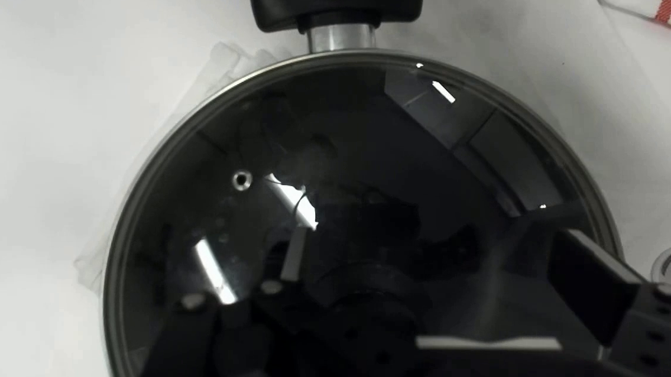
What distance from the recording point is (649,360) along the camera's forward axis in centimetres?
8.2

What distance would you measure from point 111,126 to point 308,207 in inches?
7.64

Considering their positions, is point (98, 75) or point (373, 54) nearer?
point (373, 54)

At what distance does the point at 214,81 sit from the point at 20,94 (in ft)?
0.442

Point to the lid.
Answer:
(347, 129)

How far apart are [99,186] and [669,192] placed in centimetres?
40.7

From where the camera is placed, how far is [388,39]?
30.2cm

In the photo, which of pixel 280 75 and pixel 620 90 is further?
pixel 620 90

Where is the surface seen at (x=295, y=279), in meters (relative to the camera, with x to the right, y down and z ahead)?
(-0.011, 0.025, 0.121)

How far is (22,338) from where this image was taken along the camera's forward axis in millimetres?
319

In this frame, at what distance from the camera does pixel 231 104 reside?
0.199 metres

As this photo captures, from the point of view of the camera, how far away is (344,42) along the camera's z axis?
0.206 meters

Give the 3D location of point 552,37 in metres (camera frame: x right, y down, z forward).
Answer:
(0.151, -0.106, 0.300)

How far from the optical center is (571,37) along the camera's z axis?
0.983ft

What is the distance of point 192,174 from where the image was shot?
0.203 meters

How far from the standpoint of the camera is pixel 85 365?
31.9cm

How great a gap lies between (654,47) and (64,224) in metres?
0.434

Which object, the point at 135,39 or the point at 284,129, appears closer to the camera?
the point at 284,129
